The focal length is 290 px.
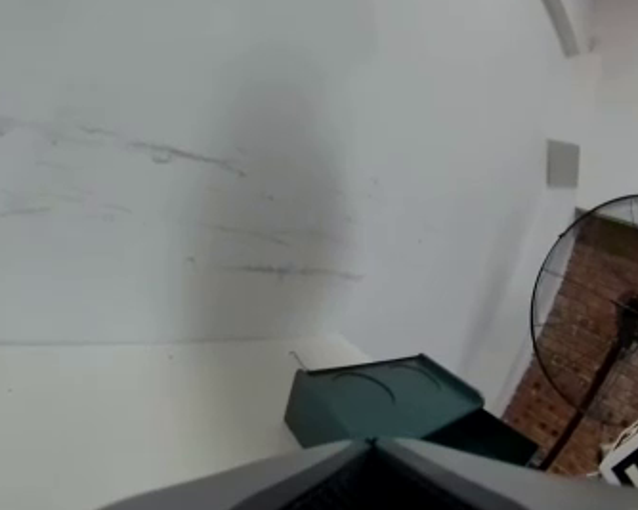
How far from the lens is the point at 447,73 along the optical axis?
23.65 inches

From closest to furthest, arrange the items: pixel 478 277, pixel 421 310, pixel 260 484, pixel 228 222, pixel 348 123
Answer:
1. pixel 260 484
2. pixel 228 222
3. pixel 348 123
4. pixel 421 310
5. pixel 478 277

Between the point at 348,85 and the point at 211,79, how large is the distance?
233mm

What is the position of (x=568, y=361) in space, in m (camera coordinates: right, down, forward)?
(1.206, 0.484, 1.023)

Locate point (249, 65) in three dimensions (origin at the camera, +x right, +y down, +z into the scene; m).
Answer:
(-0.105, -0.276, 0.395)

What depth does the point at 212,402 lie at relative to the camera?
338mm

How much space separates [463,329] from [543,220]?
656 mm

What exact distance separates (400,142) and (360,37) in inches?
8.60

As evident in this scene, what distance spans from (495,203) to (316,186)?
2.313ft

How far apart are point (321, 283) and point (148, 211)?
0.332 meters

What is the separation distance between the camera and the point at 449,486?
0.057 meters

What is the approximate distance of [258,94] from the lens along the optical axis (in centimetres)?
41.6

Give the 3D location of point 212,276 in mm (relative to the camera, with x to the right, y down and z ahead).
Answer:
(-169, 30, 453)

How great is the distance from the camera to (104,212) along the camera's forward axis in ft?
1.141

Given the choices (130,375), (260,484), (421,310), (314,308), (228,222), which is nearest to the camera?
(260,484)

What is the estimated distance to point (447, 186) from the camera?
0.711 metres

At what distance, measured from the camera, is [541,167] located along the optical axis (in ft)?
3.362

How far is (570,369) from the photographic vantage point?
1008mm

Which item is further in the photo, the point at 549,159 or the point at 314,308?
the point at 549,159

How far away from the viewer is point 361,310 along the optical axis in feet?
2.169

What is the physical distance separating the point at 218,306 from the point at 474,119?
0.776 m

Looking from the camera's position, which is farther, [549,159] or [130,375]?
[549,159]

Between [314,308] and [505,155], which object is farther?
[505,155]
